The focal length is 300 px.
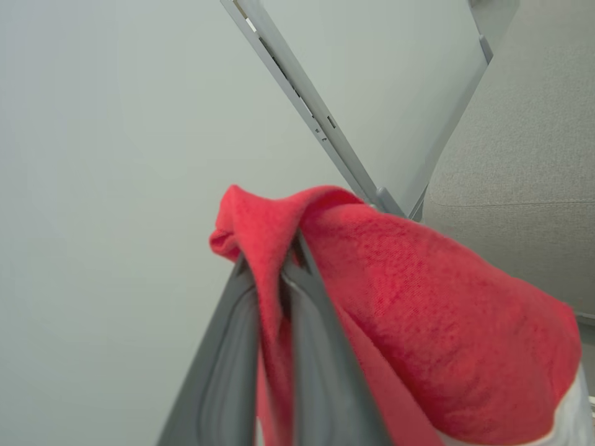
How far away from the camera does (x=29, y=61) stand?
400 millimetres

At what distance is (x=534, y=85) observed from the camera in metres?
0.618

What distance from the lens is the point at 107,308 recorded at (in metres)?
0.494

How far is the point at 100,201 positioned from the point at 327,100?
600 mm

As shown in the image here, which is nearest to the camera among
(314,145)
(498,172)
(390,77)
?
(498,172)

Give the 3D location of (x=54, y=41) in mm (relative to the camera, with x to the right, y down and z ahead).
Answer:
(-370, -281, 420)

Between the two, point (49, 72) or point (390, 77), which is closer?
point (49, 72)

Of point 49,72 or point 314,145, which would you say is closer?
point 49,72

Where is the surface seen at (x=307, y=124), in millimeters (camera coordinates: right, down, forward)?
(24, -248, 769)

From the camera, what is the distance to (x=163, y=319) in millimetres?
554

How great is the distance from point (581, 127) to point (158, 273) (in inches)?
29.08

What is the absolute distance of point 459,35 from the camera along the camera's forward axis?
121.0cm

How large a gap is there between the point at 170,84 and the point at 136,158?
0.510 ft

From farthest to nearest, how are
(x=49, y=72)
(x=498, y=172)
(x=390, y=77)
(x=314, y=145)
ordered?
(x=390, y=77)
(x=314, y=145)
(x=498, y=172)
(x=49, y=72)

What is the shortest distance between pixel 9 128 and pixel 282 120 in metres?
0.516

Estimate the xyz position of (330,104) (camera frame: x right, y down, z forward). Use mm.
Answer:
(87, -312, 815)

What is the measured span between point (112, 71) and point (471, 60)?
1.343 m

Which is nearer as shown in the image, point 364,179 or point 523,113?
point 523,113

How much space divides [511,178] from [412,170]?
531 mm

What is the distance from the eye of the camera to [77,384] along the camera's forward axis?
1.515 ft

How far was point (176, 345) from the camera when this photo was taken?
56.7 cm

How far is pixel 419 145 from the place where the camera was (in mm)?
1057

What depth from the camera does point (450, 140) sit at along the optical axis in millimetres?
700
